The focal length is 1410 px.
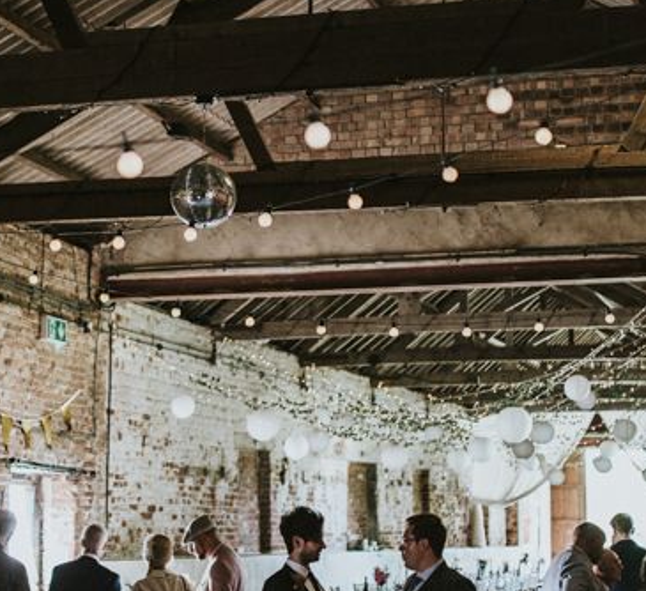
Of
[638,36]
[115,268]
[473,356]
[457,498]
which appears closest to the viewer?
[638,36]

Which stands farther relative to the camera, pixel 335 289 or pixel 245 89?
pixel 335 289

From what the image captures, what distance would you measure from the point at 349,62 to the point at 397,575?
16170 millimetres

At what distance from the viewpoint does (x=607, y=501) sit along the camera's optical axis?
101ft

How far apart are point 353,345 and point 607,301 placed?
203 inches

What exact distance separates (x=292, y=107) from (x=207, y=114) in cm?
110

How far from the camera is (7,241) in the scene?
459 inches

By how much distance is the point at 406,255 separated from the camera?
12.2 m

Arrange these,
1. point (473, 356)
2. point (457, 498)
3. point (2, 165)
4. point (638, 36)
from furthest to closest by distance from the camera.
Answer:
point (457, 498)
point (473, 356)
point (2, 165)
point (638, 36)

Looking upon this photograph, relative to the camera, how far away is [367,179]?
1026 cm

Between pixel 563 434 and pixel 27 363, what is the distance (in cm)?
1417

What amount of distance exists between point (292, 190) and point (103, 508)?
4.29m

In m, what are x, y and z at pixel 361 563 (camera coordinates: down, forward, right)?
(3.87, 20.58, 0.56)

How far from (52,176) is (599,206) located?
4.61 metres

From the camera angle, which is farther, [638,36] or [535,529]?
[535,529]

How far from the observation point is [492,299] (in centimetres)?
1789

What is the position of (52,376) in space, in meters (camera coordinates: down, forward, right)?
(0.70, 12.24, -2.35)

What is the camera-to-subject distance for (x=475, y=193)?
1037 cm

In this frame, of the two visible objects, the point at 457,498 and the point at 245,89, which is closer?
the point at 245,89

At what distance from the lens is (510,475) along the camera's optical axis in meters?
22.3

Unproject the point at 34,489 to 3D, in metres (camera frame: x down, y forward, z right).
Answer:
(1.68, 12.24, -2.50)

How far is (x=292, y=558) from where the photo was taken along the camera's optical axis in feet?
21.4
